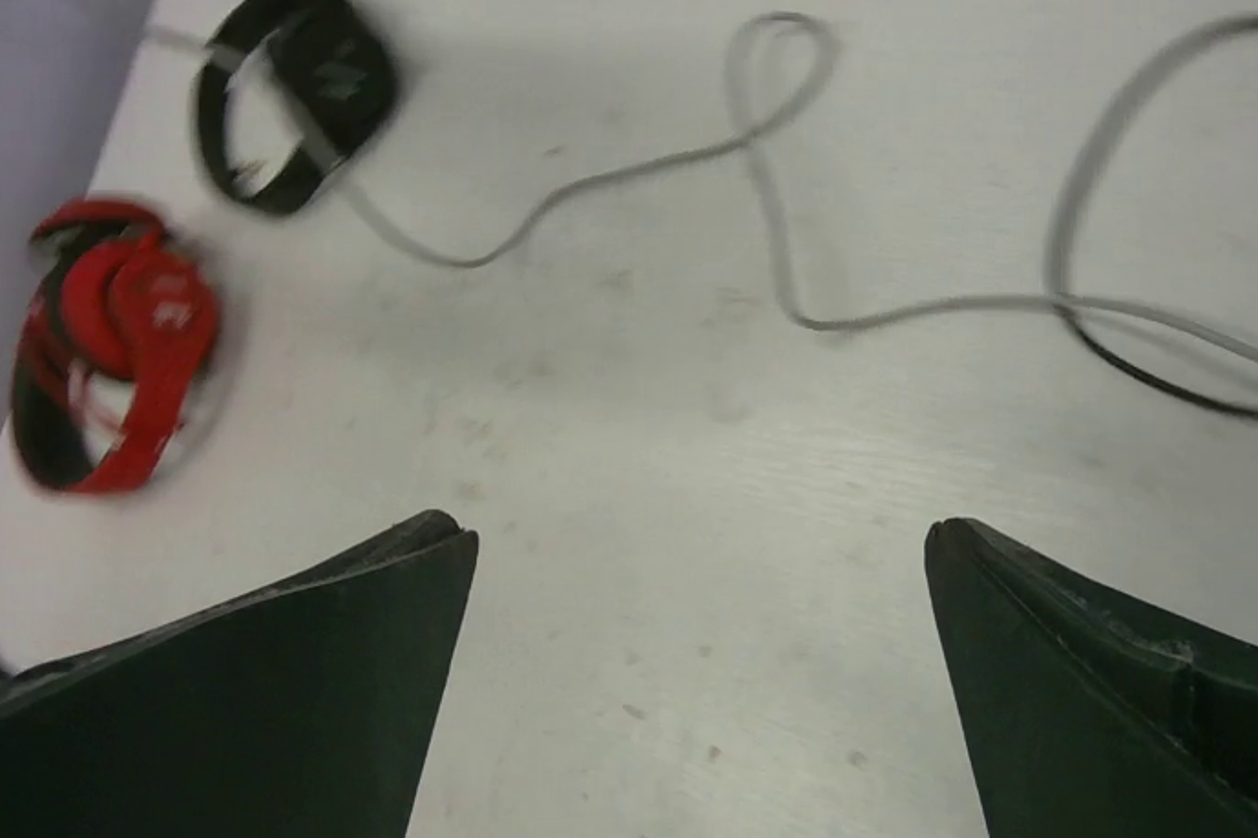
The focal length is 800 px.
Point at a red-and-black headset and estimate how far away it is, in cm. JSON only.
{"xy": [123, 309], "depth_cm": 46.0}
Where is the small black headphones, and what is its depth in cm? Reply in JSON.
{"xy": [333, 64], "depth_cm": 45.9}
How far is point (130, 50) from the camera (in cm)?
65.0
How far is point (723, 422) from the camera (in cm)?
37.2
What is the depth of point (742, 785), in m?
0.335
